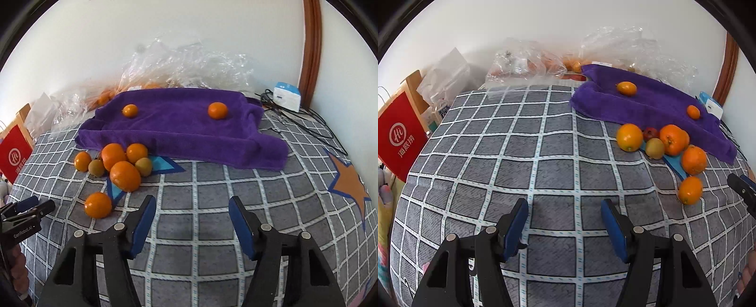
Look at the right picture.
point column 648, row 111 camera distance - 6.8 in
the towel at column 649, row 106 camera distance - 6.7 in
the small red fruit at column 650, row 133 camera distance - 6.6 in
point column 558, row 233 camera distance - 4.1 in
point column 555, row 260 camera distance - 3.5 in
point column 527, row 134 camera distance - 7.0 in
